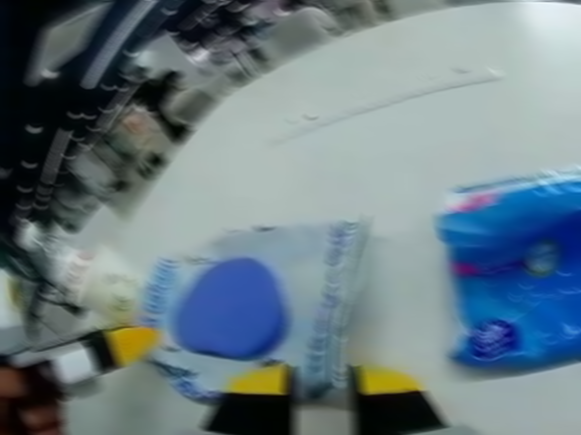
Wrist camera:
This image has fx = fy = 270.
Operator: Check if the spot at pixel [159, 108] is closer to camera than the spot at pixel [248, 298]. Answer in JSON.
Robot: {"answer": false}
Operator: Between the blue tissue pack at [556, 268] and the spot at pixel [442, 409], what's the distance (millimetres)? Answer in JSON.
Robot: {"answer_mm": 77}
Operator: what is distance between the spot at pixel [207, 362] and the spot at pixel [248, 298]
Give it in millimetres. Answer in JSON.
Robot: {"answer_mm": 55}
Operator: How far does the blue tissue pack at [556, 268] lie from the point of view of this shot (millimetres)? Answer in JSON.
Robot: {"answer_mm": 69}
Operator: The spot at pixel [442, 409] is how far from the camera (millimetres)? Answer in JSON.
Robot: {"answer_mm": 79}
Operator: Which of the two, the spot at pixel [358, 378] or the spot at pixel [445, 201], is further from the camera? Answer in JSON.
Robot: {"answer": "spot at pixel [445, 201]"}
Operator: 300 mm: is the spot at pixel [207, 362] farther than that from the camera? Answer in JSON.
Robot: {"answer": false}
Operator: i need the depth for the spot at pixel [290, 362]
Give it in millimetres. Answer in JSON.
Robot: {"answer_mm": 125}
